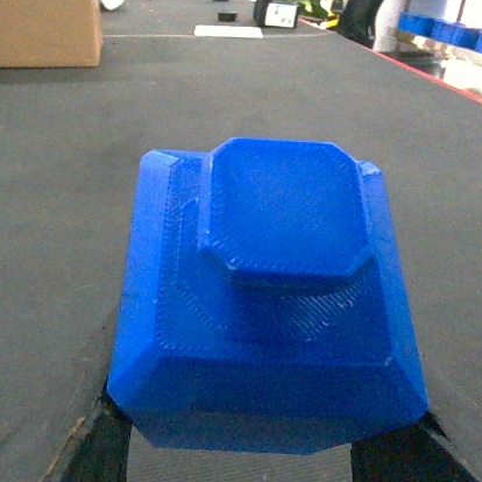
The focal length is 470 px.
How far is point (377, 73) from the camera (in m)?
1.117
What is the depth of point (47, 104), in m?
0.851
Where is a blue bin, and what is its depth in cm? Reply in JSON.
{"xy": [267, 339], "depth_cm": 6.5}
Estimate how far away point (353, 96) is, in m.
0.967
